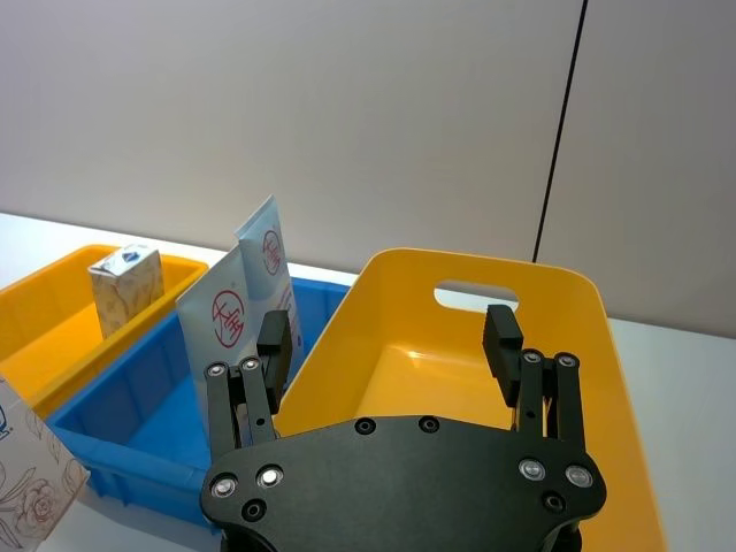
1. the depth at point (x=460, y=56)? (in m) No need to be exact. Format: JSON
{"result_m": 0.45}
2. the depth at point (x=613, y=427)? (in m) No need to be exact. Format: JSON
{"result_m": 0.27}
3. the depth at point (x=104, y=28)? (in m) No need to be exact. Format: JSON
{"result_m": 0.55}
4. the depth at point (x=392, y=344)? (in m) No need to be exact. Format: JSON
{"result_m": 0.49}
